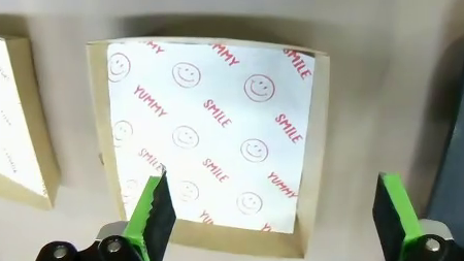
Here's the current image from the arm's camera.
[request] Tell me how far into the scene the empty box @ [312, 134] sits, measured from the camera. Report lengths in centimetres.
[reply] 22.3 cm
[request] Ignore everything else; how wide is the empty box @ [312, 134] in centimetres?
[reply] 14.0 cm
